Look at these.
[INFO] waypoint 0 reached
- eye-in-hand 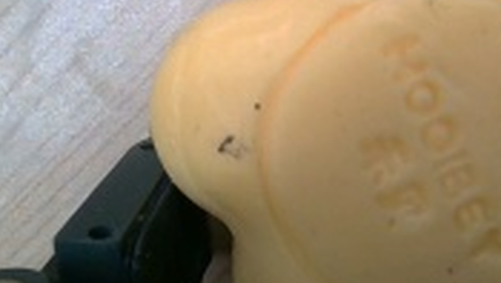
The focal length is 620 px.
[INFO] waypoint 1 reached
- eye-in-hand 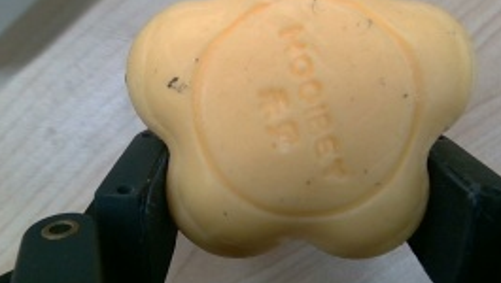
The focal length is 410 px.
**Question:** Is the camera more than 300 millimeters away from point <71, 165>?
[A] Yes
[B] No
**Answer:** [B]

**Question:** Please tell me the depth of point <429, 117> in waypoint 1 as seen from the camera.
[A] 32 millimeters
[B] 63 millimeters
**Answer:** [B]

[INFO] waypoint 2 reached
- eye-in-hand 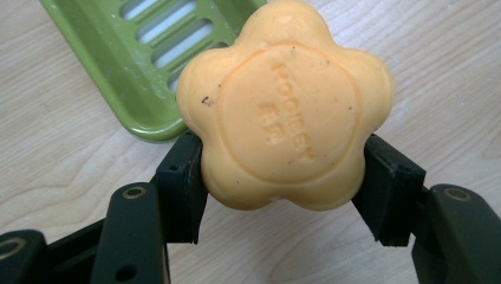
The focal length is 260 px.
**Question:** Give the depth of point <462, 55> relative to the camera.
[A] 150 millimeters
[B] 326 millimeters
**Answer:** [A]

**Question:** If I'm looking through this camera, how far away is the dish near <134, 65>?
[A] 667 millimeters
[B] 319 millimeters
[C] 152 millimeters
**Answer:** [C]

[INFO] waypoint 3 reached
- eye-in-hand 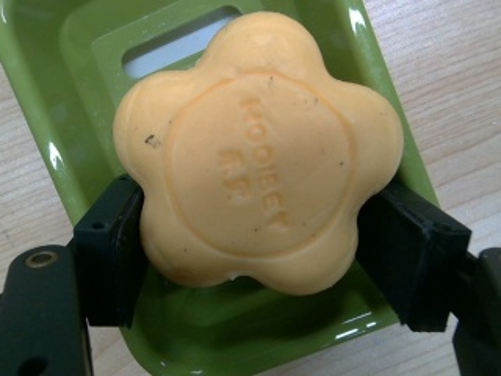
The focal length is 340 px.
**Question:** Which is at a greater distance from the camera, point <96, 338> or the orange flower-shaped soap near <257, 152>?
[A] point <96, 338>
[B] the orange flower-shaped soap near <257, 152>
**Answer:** [A]

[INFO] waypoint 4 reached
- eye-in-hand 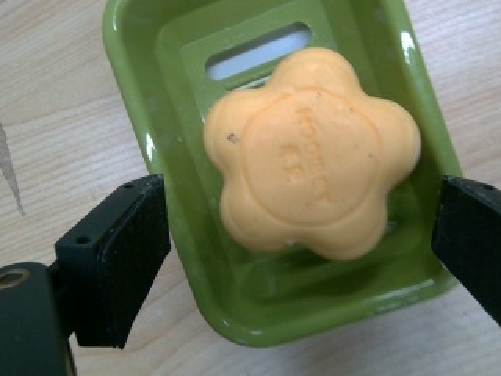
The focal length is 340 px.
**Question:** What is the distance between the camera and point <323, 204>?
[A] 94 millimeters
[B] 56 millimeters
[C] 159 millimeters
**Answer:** [A]

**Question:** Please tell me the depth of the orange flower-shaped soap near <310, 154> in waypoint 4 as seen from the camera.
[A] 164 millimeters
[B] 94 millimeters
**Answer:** [B]

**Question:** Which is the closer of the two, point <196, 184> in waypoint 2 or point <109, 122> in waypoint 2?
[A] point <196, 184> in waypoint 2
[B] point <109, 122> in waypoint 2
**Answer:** [A]

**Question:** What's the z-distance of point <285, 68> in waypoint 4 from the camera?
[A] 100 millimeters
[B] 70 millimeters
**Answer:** [A]

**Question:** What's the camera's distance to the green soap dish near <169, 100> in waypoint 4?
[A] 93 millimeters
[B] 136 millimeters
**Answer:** [B]

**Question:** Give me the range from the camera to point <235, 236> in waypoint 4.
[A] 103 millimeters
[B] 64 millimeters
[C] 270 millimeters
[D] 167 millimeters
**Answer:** [A]

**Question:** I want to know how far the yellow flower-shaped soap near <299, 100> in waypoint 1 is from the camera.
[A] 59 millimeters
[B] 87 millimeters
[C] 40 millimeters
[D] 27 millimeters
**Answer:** [A]

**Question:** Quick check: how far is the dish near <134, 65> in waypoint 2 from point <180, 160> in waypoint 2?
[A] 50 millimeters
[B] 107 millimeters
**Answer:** [B]

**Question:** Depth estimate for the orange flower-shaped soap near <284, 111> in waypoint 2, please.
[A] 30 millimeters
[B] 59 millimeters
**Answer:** [B]

